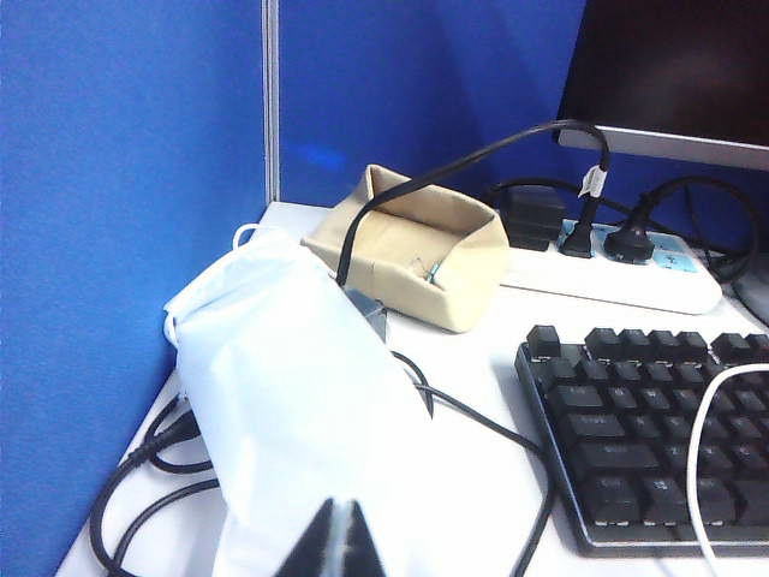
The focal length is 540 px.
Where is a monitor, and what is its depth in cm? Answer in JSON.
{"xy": [668, 75], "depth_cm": 35.6}
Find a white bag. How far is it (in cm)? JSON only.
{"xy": [310, 415], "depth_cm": 24.2}
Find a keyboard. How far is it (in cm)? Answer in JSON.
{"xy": [613, 397], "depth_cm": 29.8}
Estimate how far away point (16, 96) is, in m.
0.176
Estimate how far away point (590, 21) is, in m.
0.347
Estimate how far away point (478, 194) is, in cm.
55.7
